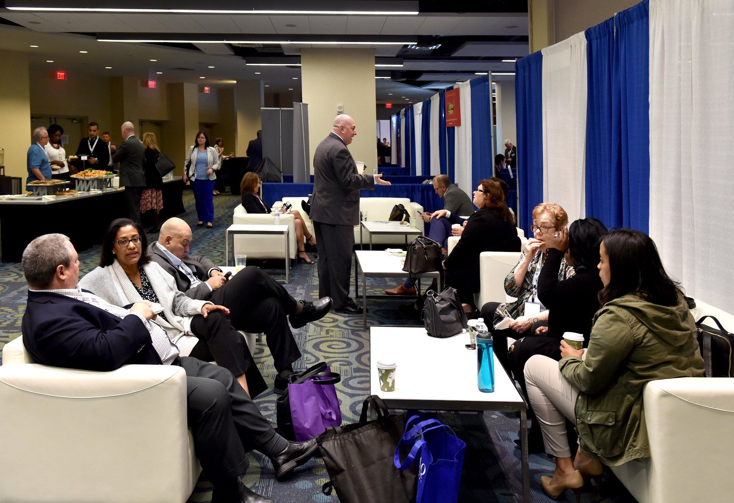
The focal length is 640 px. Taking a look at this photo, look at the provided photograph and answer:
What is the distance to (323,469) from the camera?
287cm

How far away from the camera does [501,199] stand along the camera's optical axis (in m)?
4.66

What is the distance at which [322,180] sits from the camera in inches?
216

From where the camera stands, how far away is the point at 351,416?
339cm

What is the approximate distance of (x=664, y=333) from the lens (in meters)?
2.15

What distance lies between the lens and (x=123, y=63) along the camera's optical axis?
49.3ft

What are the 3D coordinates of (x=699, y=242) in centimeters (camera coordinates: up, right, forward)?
(4, 174, 334)

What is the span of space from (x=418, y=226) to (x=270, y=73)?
33.3 ft

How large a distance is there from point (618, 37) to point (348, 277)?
2843 mm

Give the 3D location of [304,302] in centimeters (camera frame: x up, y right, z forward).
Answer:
(-34, -41, 422)

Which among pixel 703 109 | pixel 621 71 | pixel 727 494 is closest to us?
pixel 727 494

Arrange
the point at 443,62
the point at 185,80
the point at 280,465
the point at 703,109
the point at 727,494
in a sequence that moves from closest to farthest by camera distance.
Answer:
1. the point at 727,494
2. the point at 280,465
3. the point at 703,109
4. the point at 443,62
5. the point at 185,80

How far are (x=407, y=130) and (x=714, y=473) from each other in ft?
48.7

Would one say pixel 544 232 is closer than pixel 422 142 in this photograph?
Yes

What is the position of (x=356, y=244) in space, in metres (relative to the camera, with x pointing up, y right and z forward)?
(0.09, -0.14, 8.90)

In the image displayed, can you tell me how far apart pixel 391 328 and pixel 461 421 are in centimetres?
64

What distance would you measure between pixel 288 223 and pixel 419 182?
13.6ft

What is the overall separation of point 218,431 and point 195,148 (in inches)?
352

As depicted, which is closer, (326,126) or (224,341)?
(224,341)

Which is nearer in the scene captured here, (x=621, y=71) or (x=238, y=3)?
(x=621, y=71)

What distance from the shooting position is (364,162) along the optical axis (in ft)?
39.3

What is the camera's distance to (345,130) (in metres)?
5.49

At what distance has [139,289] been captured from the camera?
3.19 m
